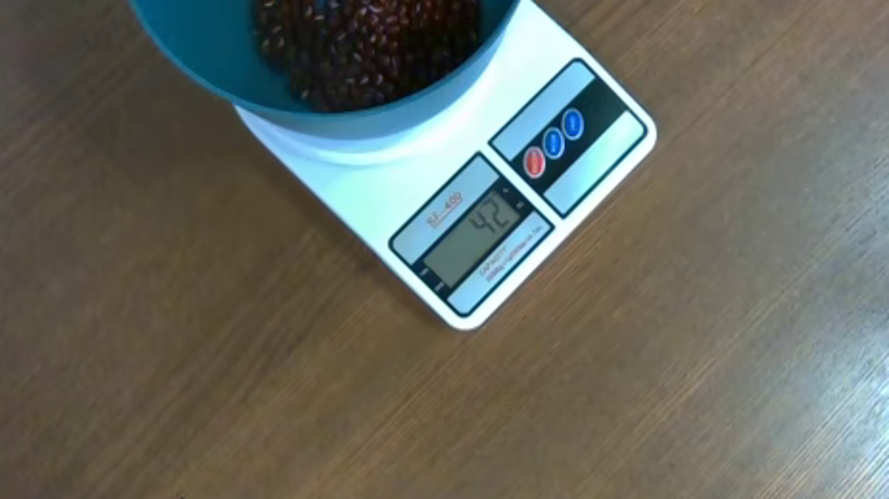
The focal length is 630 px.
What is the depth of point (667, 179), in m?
0.342
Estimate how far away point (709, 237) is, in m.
0.339
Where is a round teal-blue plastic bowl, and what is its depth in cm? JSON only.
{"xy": [194, 20], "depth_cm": 27.6}
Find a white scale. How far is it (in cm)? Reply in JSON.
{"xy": [463, 192], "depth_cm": 31.8}
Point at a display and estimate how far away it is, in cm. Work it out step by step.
Position in the image: (480, 229)
Opposite edges: (436, 275), (505, 203)
Size in pixels = sqrt((505 - 436)^2 + (275 - 203)^2) = 100 px
Actual size: about 5.1 cm
Distance from the camera = focal length * actual size / size in pixels = 630 * 5.1 / 100 = 32.1 cm
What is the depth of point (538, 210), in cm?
32.2
